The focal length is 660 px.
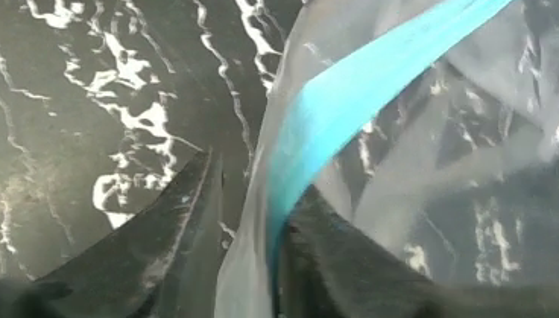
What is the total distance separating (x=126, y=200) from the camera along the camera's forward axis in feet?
1.239

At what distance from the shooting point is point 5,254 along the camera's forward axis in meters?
0.339

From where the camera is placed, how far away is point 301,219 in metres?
0.107

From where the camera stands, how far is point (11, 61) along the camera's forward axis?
361 mm

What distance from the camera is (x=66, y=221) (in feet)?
1.175

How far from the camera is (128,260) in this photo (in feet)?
0.292

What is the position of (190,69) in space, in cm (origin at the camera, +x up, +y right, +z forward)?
(5.8, -5.7, 41.7)

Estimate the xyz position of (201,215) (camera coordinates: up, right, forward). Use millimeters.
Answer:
(-9, -13, 109)

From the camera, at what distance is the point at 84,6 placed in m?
0.390

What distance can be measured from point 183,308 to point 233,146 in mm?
341

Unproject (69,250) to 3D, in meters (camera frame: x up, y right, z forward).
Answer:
(-0.049, -0.114, 0.356)

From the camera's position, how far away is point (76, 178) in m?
0.366

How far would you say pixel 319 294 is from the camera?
7.8 centimetres

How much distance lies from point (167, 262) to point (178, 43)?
344mm
